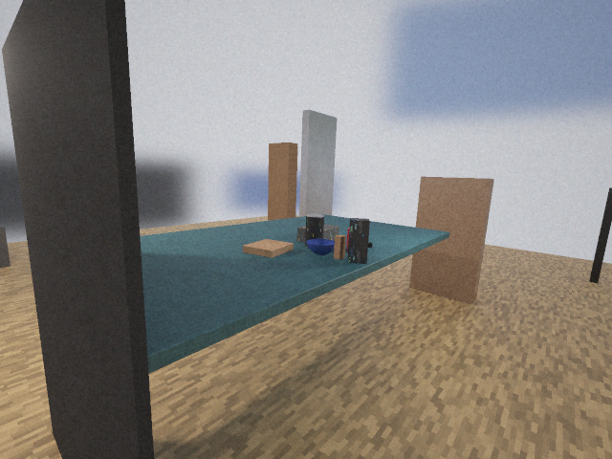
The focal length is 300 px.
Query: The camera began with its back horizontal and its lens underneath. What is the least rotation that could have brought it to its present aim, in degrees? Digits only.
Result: 80
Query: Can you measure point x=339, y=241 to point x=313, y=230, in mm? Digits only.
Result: 147
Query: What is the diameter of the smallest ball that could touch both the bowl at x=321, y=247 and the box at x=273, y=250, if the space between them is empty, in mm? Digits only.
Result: 56
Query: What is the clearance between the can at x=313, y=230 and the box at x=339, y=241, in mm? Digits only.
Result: 110
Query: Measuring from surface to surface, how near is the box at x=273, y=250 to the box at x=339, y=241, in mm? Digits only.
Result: 163
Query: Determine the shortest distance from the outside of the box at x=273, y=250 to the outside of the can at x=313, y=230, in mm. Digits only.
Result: 56
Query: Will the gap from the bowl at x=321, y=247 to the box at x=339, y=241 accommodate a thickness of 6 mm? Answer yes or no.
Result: Yes.
